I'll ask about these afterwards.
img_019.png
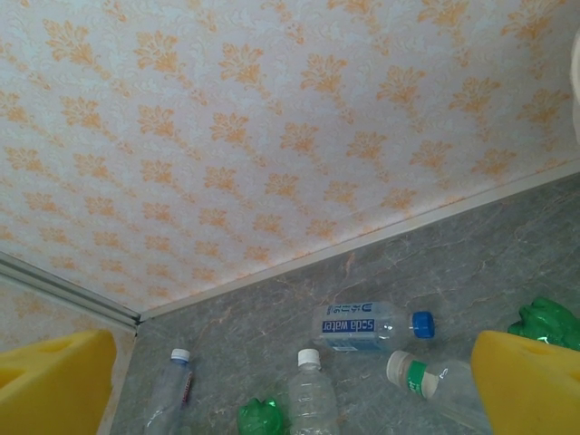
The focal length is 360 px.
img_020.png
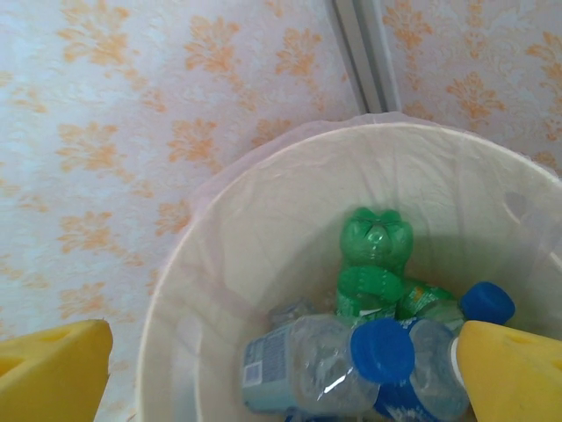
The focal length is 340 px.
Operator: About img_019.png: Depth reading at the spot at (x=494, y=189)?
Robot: 0.534 m.
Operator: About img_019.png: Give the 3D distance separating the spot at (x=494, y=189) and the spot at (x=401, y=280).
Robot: 0.197 m.
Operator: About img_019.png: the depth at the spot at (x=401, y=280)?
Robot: 0.526 m.
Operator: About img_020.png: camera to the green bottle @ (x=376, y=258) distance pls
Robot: 0.290 m.
